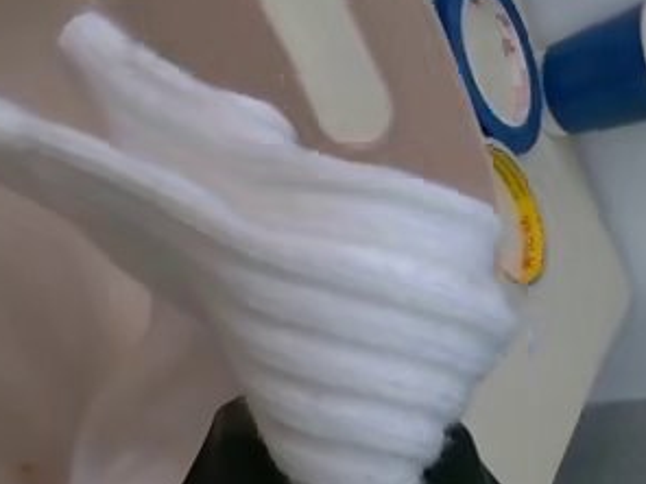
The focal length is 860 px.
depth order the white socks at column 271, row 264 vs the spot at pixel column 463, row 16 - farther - the spot at pixel column 463, row 16
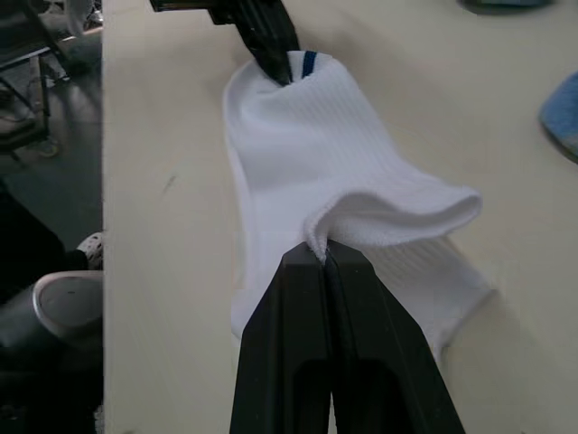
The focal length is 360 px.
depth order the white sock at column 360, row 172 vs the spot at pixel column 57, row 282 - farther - the spot at pixel column 57, row 282
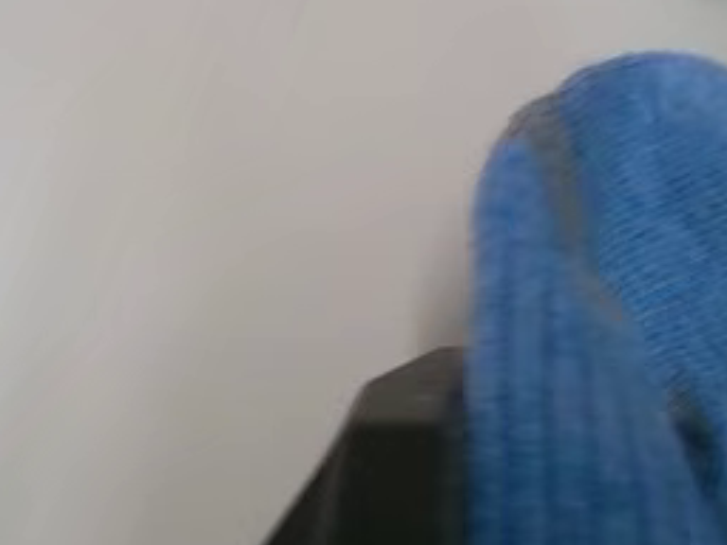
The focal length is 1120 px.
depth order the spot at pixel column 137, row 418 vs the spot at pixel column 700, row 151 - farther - the spot at pixel column 137, row 418
